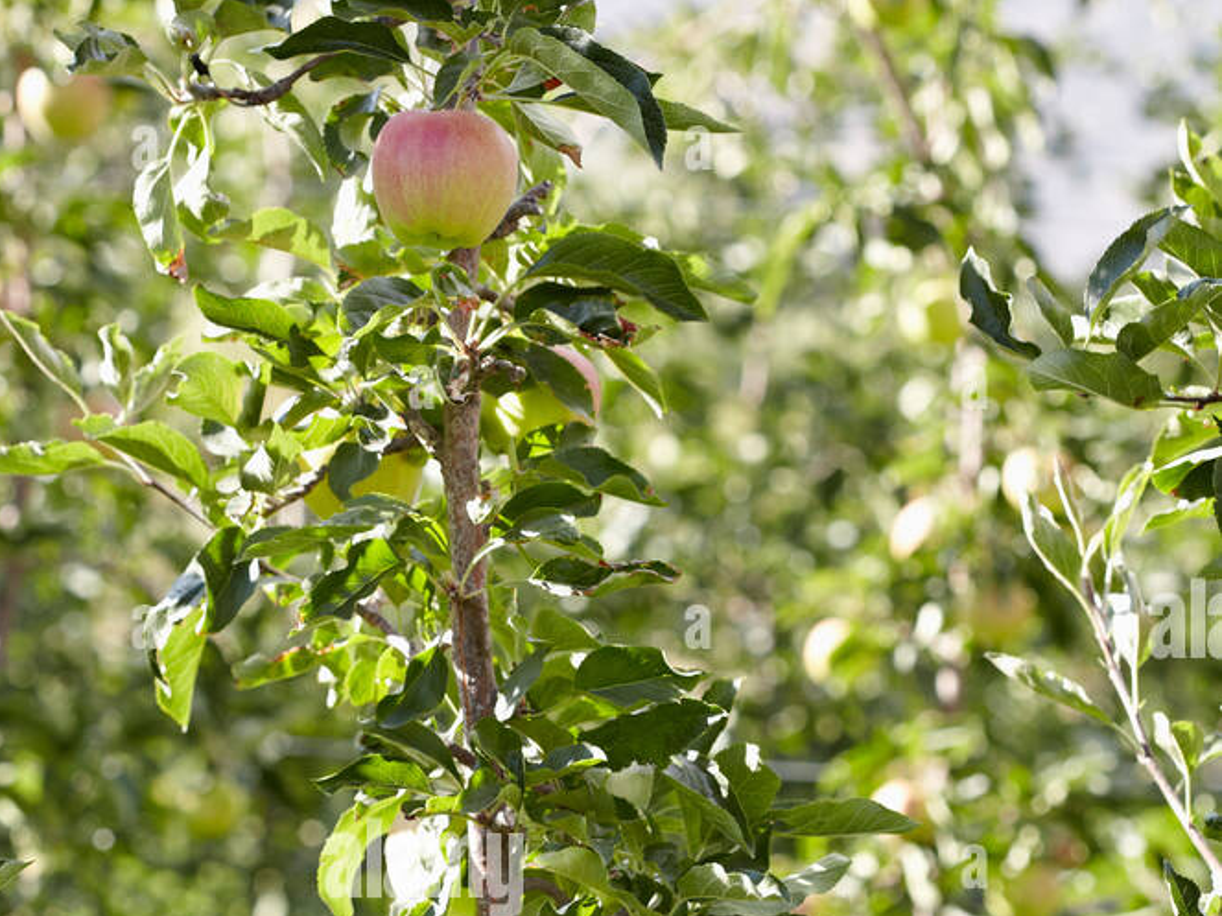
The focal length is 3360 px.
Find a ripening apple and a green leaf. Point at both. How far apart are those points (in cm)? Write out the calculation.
Ripening apple: at (445, 177), depth ~ 170.6 cm
Green leaf: at (622, 270), depth ~ 172.7 cm
Offset in the image plane ~ 10.0 cm
Depth offset = 172.7 - 170.6 = 2.1 cm
Total distance = sqrt(offset in the image plane**2 + depth offset**2) = sqrt(10.0**2 + 2.1**2) = 10.2 cm
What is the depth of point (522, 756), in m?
1.71
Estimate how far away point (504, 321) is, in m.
1.78
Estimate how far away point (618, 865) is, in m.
1.76
